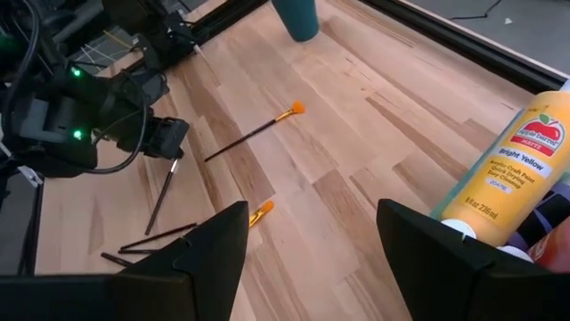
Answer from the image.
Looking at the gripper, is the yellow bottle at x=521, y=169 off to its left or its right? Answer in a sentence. Compared with the jaws, the yellow bottle at x=521, y=169 is off to the right.
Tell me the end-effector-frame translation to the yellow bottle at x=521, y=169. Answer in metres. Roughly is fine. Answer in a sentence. Measured from the fingertips in the gripper frame, the yellow bottle at x=521, y=169 lies 0.17 metres right, 0.03 metres down and 0.11 metres forward.
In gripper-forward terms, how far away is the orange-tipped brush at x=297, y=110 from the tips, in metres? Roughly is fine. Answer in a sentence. The gripper's remaining advance to be level with the orange-tipped brush at x=297, y=110 is 0.35 metres.
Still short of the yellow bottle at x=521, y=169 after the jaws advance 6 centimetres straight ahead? Yes.
